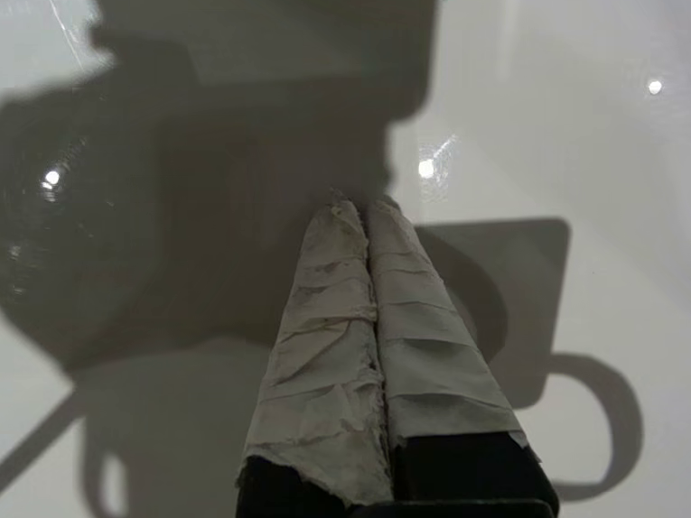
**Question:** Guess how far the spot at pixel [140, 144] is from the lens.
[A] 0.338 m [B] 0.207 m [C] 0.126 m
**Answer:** [B] 0.207 m

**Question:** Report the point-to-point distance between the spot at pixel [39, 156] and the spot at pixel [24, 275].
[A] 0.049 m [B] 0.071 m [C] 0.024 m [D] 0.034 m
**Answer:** [A] 0.049 m

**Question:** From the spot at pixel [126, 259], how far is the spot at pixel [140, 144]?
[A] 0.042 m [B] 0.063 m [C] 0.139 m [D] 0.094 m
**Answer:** [A] 0.042 m

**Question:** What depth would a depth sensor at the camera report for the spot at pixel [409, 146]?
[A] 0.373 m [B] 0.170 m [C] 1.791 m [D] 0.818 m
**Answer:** [B] 0.170 m

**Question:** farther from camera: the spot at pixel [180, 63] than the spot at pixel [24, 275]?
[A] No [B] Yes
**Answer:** [A] No

